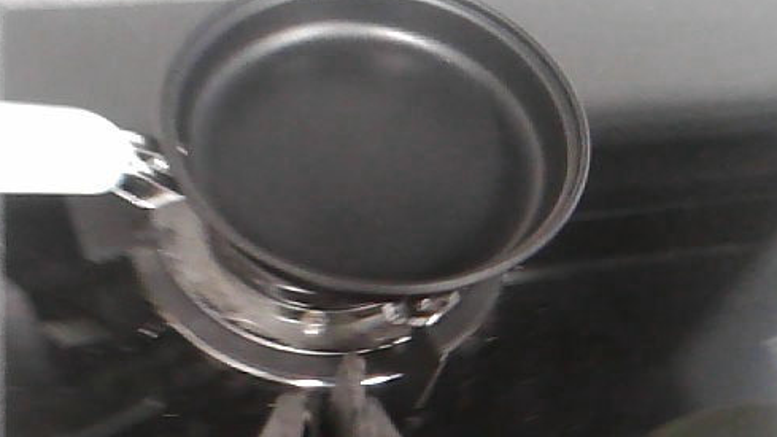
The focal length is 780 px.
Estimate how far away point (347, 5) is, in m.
0.36
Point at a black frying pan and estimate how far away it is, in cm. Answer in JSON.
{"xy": [369, 131], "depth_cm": 34.2}
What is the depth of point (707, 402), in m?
0.34
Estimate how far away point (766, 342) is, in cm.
36.2
